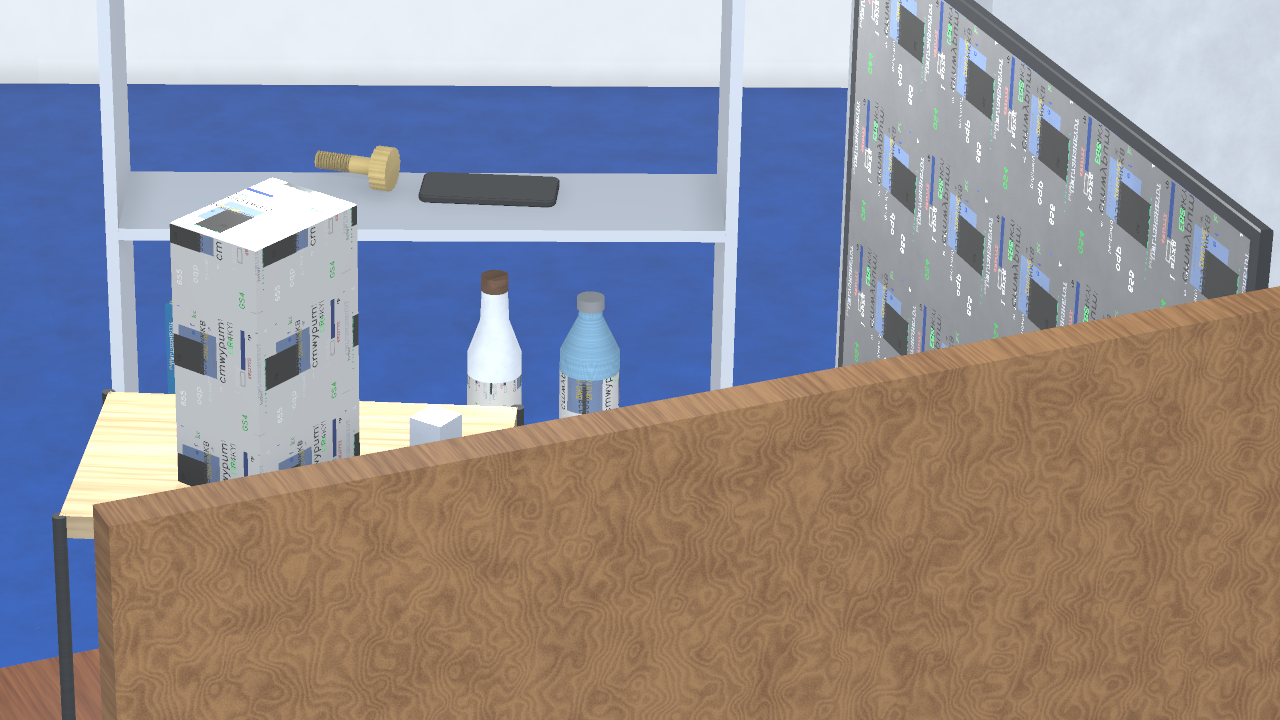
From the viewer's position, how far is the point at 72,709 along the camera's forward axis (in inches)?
89.60

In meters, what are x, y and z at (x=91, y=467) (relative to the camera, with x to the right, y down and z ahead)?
(-0.322, 0.063, 2.282)

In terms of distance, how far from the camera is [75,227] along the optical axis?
496.0 centimetres

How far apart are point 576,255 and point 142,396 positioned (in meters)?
2.553

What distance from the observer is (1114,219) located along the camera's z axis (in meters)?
2.214

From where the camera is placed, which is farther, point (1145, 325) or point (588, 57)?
point (588, 57)

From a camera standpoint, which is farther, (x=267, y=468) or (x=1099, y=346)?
(x=267, y=468)

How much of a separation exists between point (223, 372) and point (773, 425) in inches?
26.50

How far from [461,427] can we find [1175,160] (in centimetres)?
46.0

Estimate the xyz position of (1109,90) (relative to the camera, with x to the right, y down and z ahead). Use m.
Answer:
(0.478, -0.275, 3.964)

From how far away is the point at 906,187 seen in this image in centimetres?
249.1

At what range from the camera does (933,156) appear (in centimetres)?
244.4

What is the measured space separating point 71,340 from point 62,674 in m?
2.415

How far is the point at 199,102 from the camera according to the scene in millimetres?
5367

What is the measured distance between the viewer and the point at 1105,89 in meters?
3.961

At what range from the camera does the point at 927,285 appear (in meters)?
2.480

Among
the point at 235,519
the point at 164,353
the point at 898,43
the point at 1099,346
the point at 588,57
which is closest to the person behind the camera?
the point at 235,519

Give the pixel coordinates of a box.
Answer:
[265,333]
